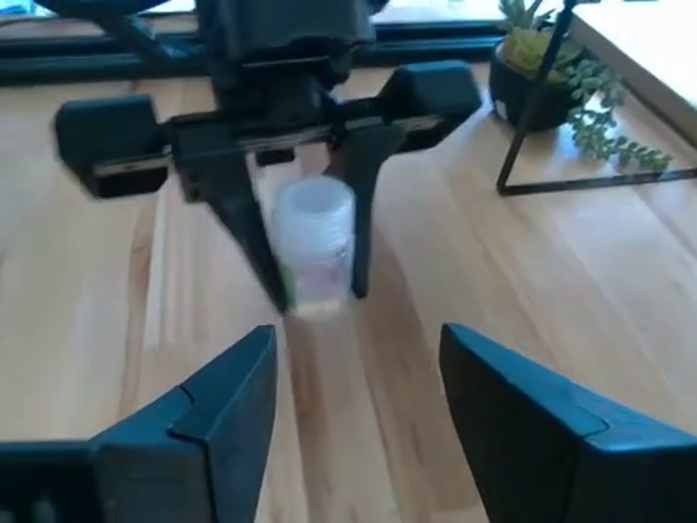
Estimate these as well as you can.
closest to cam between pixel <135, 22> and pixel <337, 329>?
It's pixel <337, 329>.
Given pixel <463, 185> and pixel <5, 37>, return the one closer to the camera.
Pixel <463, 185> is closer.
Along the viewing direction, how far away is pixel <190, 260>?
Somewhere near 0.326m.
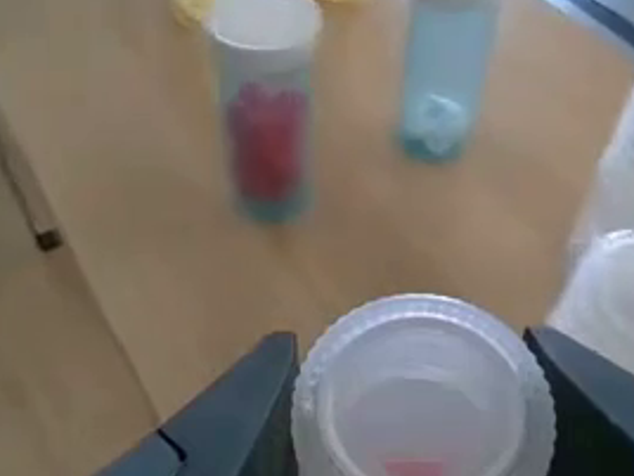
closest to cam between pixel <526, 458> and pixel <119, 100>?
It's pixel <526, 458>.
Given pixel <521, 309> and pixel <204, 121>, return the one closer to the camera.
Pixel <521, 309> is closer.
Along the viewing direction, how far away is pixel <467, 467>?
Somewhere near 0.086m.
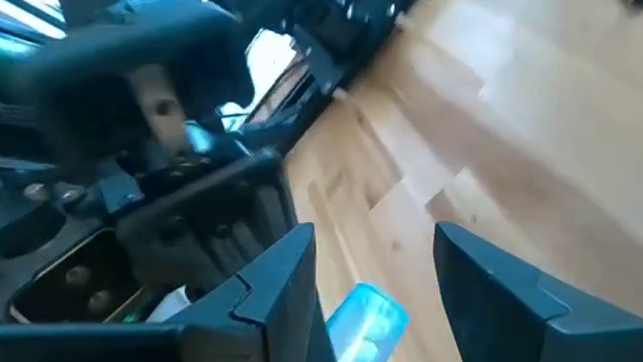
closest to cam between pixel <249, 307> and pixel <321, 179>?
It's pixel <249, 307>.
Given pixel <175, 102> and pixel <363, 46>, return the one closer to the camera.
Pixel <175, 102> is closer.
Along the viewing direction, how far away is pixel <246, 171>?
Somewhere near 0.130m.
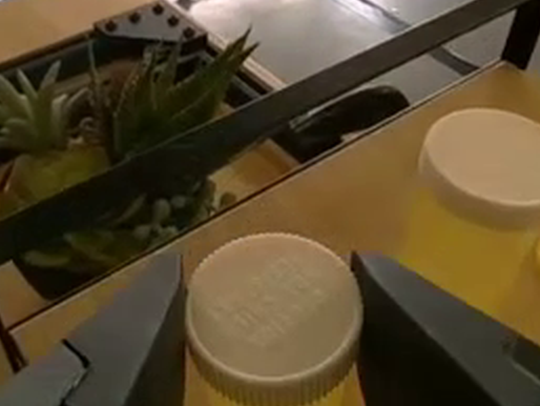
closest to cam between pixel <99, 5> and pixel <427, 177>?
It's pixel <427, 177>.
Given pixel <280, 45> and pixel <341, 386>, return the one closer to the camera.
Pixel <341, 386> is closer.
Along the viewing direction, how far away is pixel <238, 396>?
Somewhere near 0.093m.
